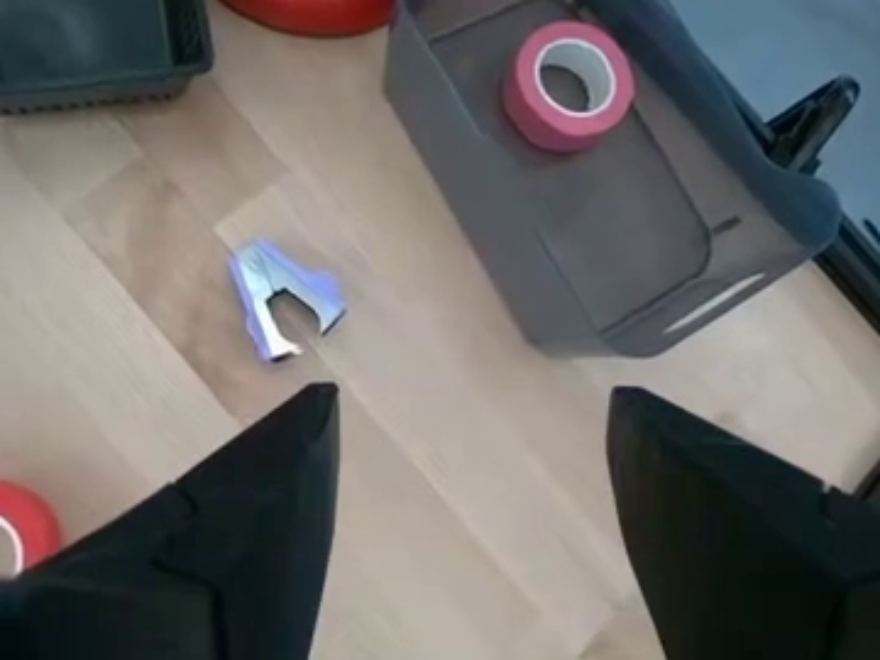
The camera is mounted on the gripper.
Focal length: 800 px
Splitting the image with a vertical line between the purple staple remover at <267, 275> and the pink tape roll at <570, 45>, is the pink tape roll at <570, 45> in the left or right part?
right
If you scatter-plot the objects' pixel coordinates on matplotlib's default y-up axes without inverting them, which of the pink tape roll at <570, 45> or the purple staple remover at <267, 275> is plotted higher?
the purple staple remover
